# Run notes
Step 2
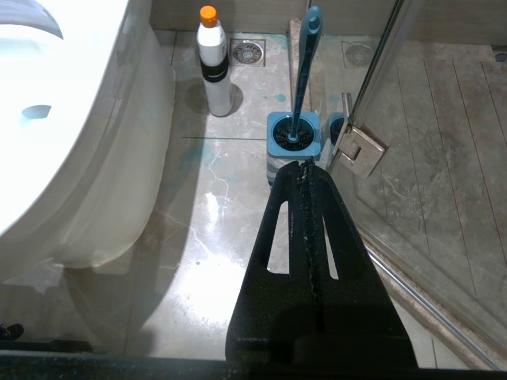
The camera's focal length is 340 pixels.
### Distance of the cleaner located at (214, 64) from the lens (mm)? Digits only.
685

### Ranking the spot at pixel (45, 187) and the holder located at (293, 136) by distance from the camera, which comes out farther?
holder located at (293, 136)

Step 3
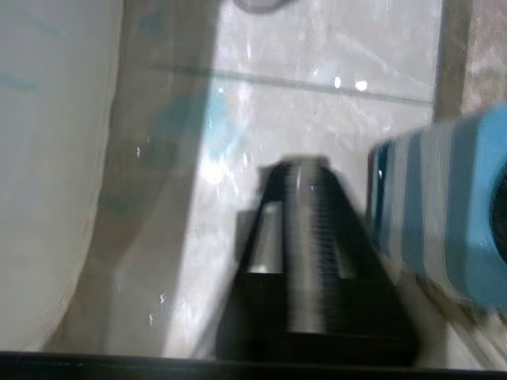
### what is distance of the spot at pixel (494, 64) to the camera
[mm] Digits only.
283

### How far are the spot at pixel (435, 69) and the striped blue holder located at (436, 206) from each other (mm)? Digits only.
199

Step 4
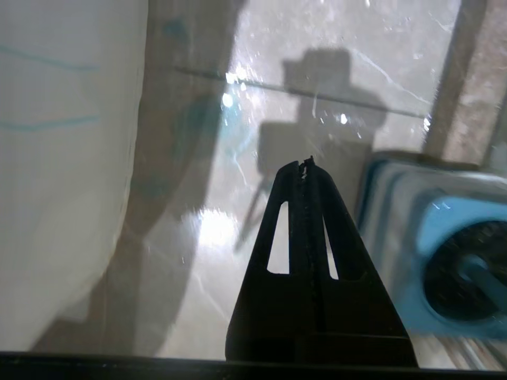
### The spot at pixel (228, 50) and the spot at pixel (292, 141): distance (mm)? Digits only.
114

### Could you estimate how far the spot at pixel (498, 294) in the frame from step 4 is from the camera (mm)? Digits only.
211

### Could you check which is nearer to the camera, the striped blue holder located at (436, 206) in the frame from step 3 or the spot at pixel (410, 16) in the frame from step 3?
striped blue holder located at (436, 206) in the frame from step 3

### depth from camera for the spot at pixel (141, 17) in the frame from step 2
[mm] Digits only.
473

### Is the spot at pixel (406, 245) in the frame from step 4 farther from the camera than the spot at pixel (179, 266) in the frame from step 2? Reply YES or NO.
NO

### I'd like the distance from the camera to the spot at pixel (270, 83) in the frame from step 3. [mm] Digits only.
324

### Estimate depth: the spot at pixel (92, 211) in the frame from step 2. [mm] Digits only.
523

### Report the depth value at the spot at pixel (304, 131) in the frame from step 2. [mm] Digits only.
627

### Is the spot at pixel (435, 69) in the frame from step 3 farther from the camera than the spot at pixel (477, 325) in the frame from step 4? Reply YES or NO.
YES

